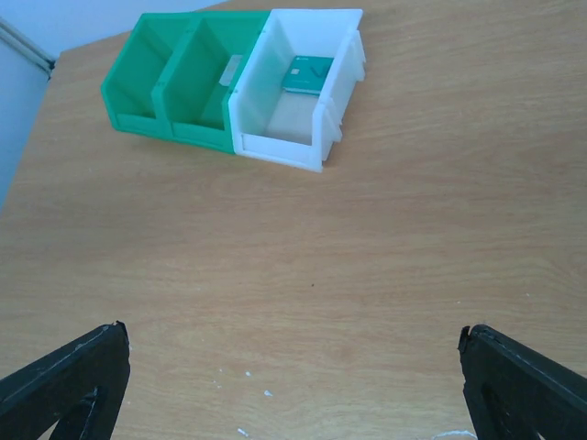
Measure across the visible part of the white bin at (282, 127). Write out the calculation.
Actual span ≈ 13.0 cm
Edges: (248, 62), (348, 100)
Span in pixels = √((348 - 248)² + (100 - 62)²) = 107 px
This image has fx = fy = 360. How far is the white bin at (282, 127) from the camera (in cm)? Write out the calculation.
Depth = focal length × actual span / span in pixels = 360 × 13.0 / 107 = 43.7 cm
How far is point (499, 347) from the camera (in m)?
0.077
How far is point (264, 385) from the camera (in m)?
0.372
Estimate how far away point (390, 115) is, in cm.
43.0
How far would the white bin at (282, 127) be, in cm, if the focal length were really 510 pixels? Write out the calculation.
Depth = focal length × actual span / span in pixels = 510 × 13.0 / 107 = 62.0 cm
